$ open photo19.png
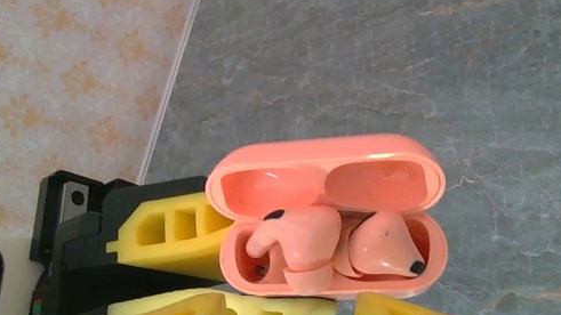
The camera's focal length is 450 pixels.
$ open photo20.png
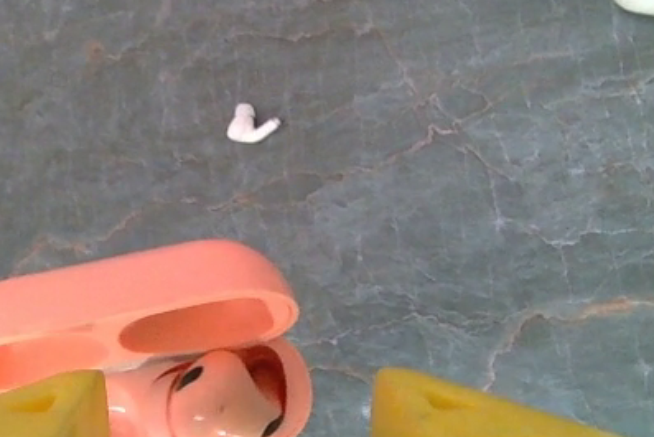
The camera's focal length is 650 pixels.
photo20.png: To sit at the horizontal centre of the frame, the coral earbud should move right.
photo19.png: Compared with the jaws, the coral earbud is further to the right in the image.
